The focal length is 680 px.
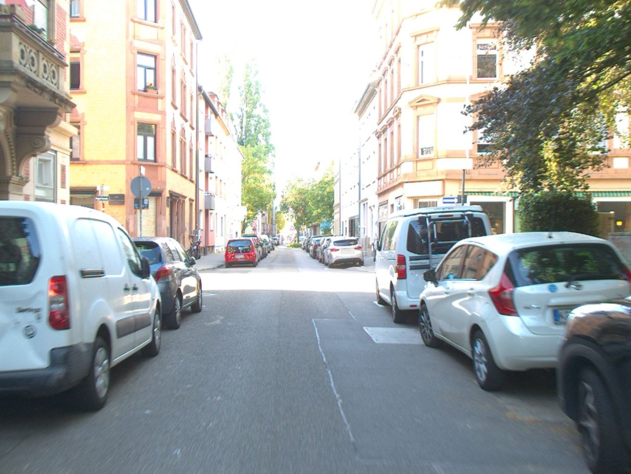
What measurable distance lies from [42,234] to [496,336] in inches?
169

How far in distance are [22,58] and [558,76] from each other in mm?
9864

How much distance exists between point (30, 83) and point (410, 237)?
7624 millimetres

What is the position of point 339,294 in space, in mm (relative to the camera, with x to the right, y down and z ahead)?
(619, 1405, 17217)

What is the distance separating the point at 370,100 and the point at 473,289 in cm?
4125

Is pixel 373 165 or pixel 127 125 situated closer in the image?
pixel 127 125

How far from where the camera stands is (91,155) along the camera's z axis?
32478 mm

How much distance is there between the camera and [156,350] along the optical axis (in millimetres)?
8616

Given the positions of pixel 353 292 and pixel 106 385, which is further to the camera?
pixel 353 292

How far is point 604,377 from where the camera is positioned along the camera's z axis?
4.46 metres

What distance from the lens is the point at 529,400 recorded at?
6.48m

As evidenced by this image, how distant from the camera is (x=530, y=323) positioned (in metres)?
6.57

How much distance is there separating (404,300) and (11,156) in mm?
9071

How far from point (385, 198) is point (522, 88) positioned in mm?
27605

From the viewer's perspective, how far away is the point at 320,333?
10.5 meters

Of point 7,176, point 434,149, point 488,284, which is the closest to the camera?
point 488,284

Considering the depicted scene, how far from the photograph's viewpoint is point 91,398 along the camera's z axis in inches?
228

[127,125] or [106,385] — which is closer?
[106,385]

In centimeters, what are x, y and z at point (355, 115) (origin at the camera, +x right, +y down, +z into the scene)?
(341, -976, 5723)

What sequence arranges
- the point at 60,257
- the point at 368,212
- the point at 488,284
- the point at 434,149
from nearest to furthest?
the point at 60,257 < the point at 488,284 < the point at 434,149 < the point at 368,212

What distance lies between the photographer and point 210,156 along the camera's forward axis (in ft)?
172

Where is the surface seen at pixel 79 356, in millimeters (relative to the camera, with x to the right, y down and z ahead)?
(-1878, 907, 5334)

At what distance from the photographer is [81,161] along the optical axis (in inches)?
1276
